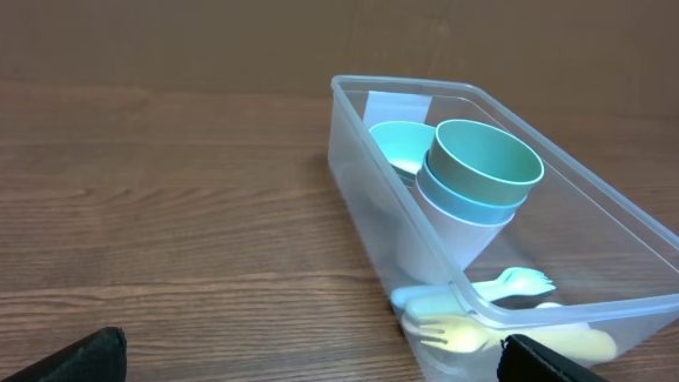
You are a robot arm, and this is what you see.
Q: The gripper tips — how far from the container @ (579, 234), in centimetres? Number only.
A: 31.9
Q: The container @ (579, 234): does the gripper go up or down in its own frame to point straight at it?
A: down
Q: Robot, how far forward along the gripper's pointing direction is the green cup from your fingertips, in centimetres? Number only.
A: 20.4
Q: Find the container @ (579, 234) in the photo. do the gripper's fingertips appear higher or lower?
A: lower
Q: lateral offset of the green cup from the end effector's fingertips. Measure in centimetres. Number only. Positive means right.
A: 14.4
